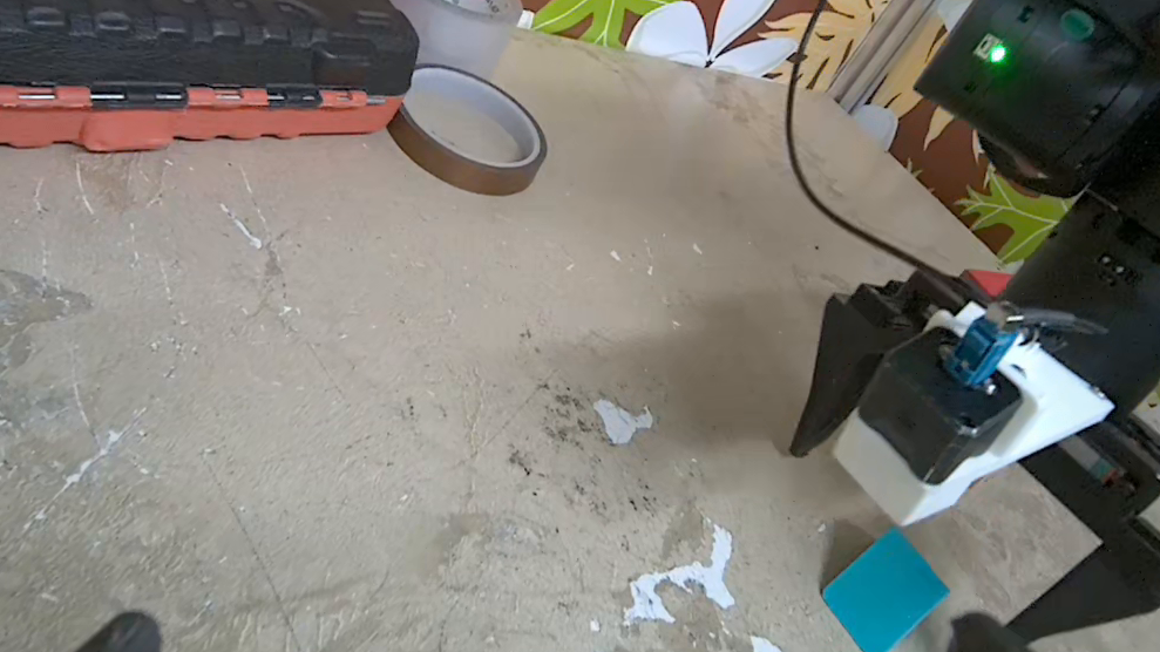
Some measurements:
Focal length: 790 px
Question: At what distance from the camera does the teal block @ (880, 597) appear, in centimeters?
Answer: The camera is 31.4 cm from the teal block @ (880, 597).

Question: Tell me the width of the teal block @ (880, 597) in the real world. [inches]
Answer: I'd say 1.6 in.

